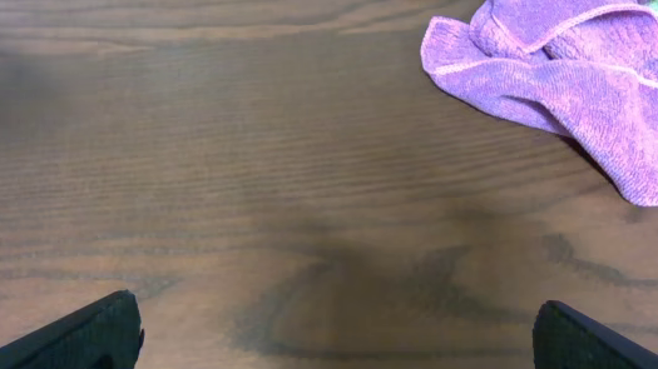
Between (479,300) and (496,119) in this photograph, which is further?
(496,119)

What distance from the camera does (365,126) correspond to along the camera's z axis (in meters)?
0.27

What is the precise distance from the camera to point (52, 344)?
0.07 meters

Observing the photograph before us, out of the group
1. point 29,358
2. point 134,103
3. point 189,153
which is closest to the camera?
point 29,358

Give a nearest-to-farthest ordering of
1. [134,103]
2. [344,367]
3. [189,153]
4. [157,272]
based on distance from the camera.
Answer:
[344,367] → [157,272] → [189,153] → [134,103]

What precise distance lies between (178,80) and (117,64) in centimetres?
5.1

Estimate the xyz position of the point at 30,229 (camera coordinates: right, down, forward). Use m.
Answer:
(-0.168, 0.025, 0.230)

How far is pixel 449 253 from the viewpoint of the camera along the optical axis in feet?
0.73

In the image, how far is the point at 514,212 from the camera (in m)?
0.23

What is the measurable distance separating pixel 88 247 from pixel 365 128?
0.18m

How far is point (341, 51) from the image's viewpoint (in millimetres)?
301

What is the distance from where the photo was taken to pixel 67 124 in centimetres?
26.8

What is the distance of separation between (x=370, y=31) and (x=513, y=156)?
0.14 meters

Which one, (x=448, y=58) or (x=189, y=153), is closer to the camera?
(x=189, y=153)

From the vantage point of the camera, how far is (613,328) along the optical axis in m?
0.20

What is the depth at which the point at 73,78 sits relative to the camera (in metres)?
0.29

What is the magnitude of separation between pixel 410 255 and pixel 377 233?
0.02 m

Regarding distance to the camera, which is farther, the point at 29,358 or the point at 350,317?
the point at 350,317

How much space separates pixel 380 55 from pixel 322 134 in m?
0.09

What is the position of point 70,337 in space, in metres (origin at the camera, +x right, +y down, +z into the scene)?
(-0.046, 0.027, 0.072)

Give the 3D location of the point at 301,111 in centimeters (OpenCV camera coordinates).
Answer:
(-1.8, -4.9, 27.3)

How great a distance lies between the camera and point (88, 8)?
1.078 ft

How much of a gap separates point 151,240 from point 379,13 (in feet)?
0.79
